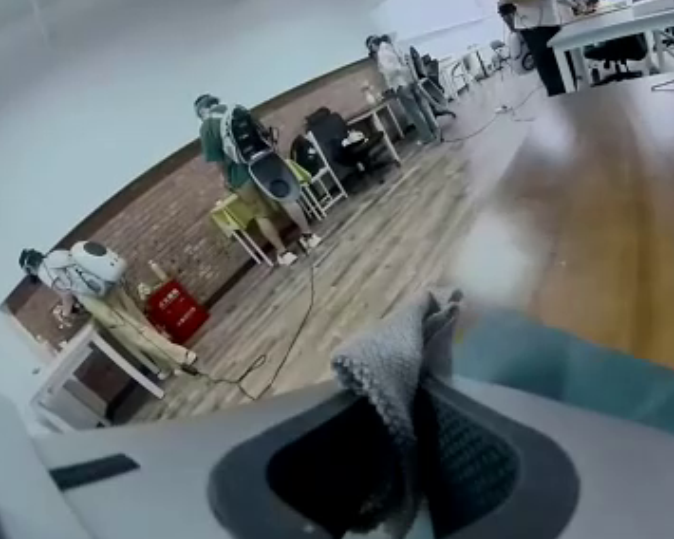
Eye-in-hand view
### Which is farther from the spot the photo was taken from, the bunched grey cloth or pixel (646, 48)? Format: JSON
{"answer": "pixel (646, 48)"}

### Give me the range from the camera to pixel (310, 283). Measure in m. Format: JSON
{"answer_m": 2.11}

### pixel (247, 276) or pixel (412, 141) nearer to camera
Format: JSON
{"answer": "pixel (247, 276)"}

